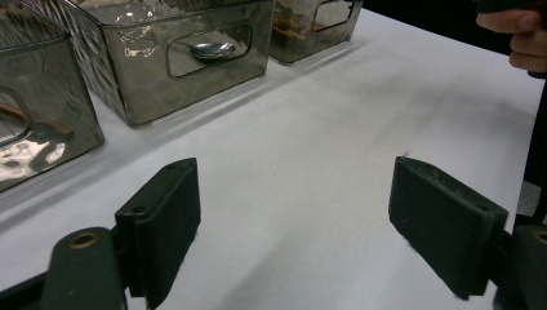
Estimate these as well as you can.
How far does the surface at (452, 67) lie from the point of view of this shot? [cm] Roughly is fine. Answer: About 38 centimeters.
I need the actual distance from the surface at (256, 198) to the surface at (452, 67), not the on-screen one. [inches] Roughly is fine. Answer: About 14 inches.
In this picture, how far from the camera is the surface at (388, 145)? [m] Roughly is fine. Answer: About 0.24 meters.
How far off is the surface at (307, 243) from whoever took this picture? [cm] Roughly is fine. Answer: About 16 centimeters.
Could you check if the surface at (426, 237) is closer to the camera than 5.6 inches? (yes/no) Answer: Yes.
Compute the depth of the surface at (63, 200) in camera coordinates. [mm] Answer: About 161 millimeters.
